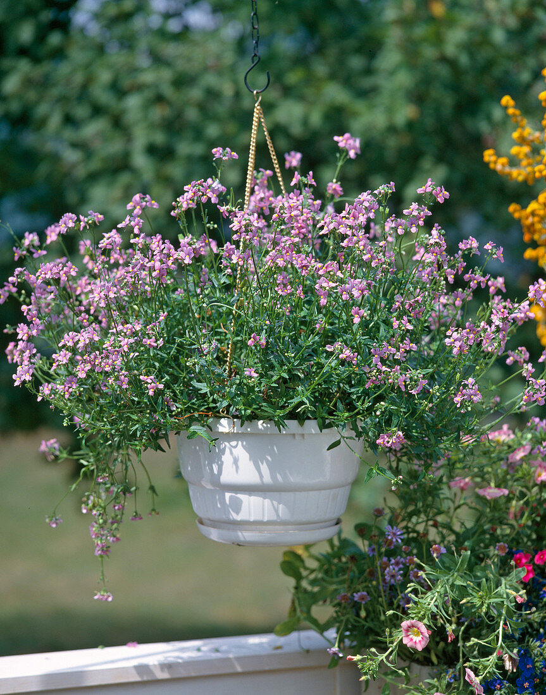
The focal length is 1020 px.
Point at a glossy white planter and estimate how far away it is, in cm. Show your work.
Position in the image: (267, 481)
Edges: (184, 477), (350, 484)
Apparent span = sqrt((350 - 184)**2 + (484 - 477)**2) = 166 px
Real span ~ 23.6 cm
Distance = focal length * real span / apparent span = 1020 * 23.6 / 166 = 145.0 cm
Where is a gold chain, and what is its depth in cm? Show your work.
Position in the image: (248, 192)
Edges: (228, 377), (260, 98)
Apparent span = sqrt((260 - 228)**2 + (377 - 98)**2) = 281 px
Real span ~ 42.3 cm
Distance = focal length * real span / apparent span = 1020 * 42.3 / 281 = 153.5 cm
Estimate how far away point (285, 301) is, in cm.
142.7
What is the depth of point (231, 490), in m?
1.465
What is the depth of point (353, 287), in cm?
137.9
